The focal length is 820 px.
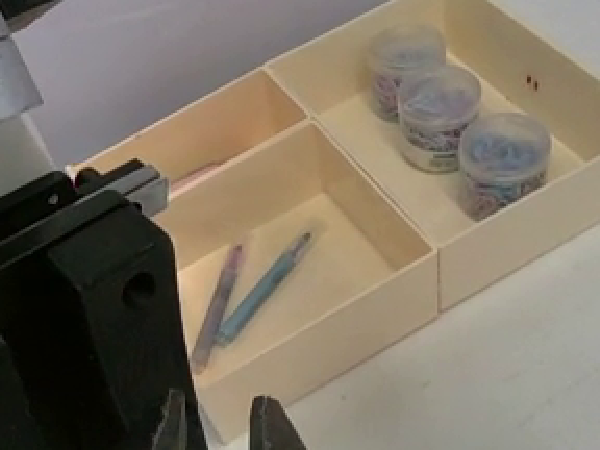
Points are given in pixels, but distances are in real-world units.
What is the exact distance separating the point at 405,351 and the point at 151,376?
0.39 meters

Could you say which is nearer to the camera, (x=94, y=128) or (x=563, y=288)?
(x=563, y=288)

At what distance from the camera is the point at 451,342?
1.732ft

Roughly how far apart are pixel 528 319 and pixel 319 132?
18.9cm

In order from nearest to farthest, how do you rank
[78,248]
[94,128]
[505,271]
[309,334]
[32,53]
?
[78,248], [309,334], [505,271], [32,53], [94,128]

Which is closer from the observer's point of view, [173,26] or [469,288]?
[469,288]

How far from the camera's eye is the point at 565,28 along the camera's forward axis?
70.6cm

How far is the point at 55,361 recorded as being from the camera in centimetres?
16.1

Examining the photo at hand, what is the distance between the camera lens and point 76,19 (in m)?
0.66

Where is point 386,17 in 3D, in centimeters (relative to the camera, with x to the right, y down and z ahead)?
(6.6, -15.8, 65.8)

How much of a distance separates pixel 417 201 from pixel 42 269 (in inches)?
18.81

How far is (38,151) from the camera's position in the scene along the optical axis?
158 mm

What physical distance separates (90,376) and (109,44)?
1.879ft

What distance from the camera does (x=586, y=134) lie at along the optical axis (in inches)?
22.86

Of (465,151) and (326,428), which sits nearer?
(326,428)

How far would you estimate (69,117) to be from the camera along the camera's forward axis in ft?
2.34

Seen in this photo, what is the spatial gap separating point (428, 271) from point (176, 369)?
0.35 metres

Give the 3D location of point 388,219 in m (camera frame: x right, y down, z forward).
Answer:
(0.057, -0.002, 0.535)

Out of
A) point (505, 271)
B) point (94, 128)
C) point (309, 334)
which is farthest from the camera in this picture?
point (94, 128)

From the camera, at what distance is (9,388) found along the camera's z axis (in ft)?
0.44

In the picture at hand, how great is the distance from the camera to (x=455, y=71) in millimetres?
608

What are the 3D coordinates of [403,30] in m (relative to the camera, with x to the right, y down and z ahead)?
(0.078, -0.148, 0.654)

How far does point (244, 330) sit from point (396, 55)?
0.788 ft
